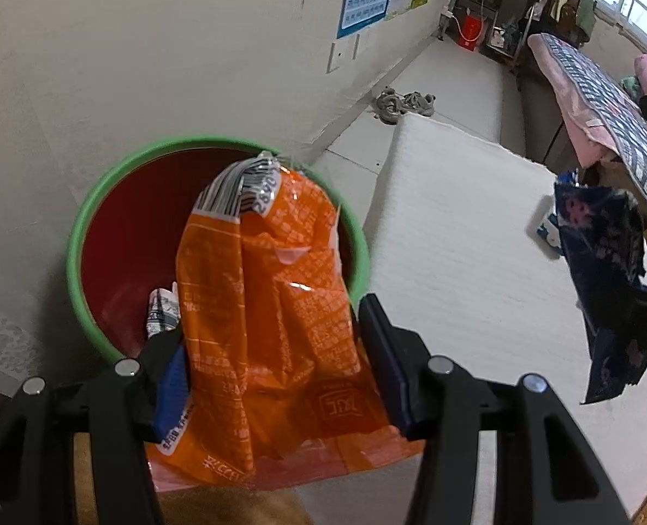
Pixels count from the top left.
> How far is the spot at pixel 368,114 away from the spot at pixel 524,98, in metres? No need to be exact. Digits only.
1.19
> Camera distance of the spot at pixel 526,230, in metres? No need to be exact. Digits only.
0.36
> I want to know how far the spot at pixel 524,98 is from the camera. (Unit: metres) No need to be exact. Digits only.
1.60
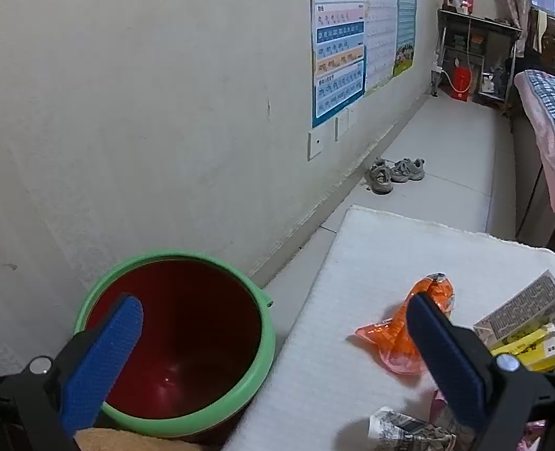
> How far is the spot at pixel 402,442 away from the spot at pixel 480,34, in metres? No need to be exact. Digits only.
2.92
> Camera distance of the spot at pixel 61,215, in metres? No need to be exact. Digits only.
0.40
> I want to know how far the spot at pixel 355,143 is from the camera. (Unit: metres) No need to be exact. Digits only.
1.23
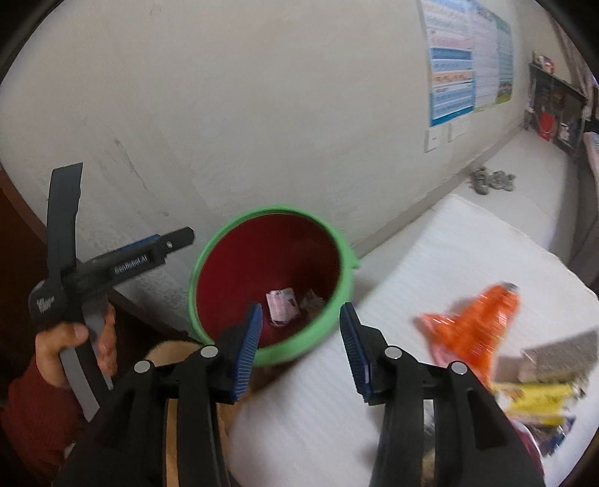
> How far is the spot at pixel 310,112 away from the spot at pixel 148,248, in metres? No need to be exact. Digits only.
0.42
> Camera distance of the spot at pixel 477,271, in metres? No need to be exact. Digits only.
0.25
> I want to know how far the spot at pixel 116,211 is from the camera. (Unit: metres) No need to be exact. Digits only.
0.34
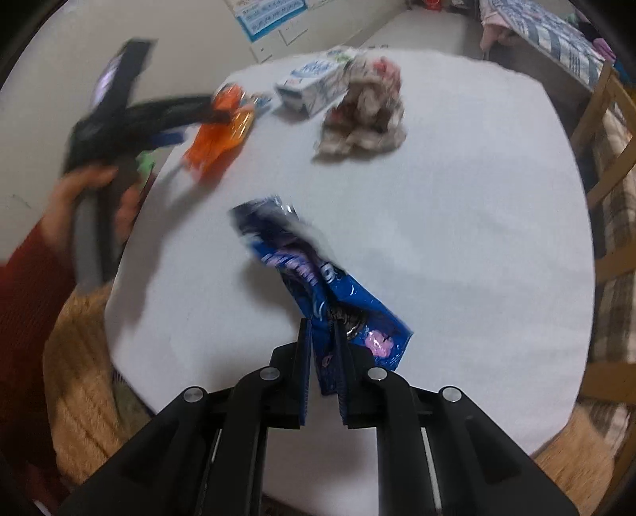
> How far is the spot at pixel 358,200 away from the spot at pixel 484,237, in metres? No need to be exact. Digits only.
0.10
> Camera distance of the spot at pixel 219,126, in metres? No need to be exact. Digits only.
0.22
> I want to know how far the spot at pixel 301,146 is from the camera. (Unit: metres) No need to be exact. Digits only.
0.22
